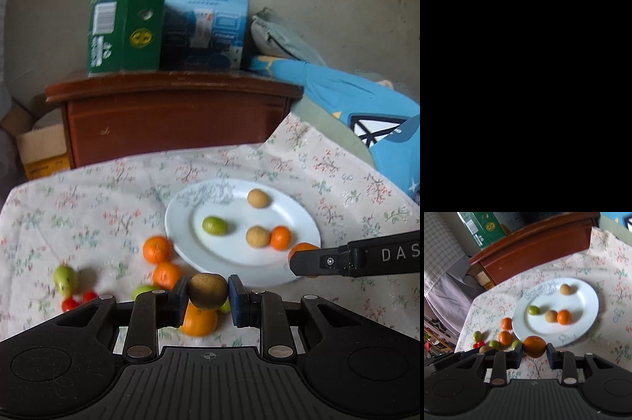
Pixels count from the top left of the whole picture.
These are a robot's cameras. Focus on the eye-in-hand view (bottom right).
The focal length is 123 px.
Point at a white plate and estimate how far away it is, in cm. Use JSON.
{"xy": [588, 303], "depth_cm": 23.9}
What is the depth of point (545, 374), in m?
0.195
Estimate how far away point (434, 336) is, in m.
0.685
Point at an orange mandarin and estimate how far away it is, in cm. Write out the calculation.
Pixel: (534, 346)
Edge pixels: (534, 336), (534, 358)
Size in the image = 358 - 336 = 22 px
True size ≈ 2.6 cm
Depth = focal length · true size / size in the image = 123 · 2.6 / 22 = 14.5 cm
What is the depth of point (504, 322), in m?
0.292
